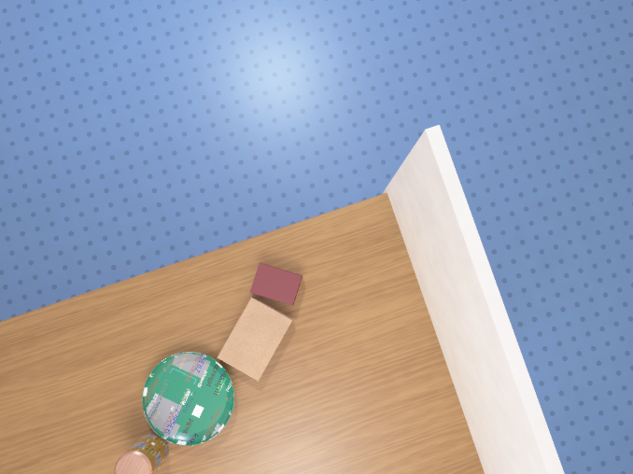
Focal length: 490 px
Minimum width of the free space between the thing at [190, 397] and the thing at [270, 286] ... 16 centimetres
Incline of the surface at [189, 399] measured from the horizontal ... 0°
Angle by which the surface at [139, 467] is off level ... 0°
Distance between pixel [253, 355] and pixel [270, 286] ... 15 centimetres
